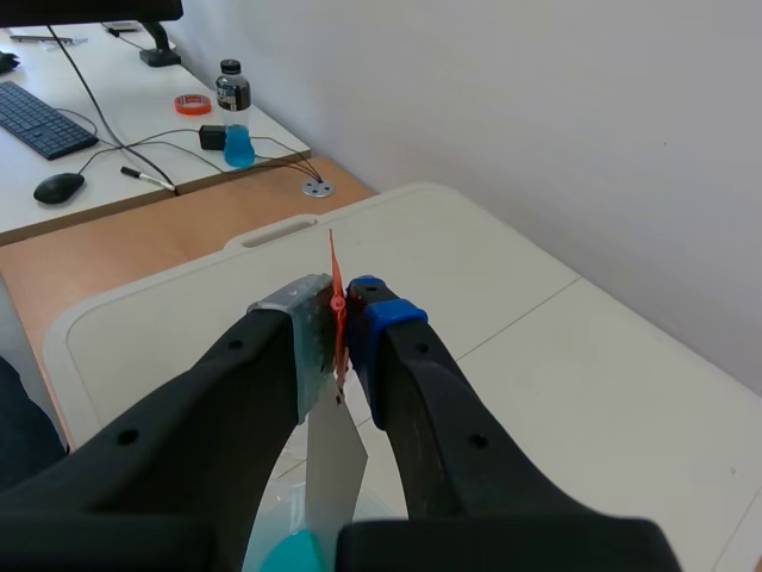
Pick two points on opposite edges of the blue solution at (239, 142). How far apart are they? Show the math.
Physical span ≈ 9.3 cm
Edge pixels: (239, 125), (239, 167)
Span in pixels = 167 − 125 = 42 px
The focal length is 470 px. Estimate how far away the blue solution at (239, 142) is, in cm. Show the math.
Depth = focal length × physical span ÷ span in pixels = 470 × 9.3 ÷ 42 = 104.1 cm
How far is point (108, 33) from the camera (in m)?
1.59
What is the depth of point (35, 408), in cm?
100.5
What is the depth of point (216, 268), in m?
0.51
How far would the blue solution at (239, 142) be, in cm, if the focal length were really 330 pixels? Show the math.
Depth = focal length × physical span ÷ span in pixels = 330 × 9.3 ÷ 42 = 73.1 cm
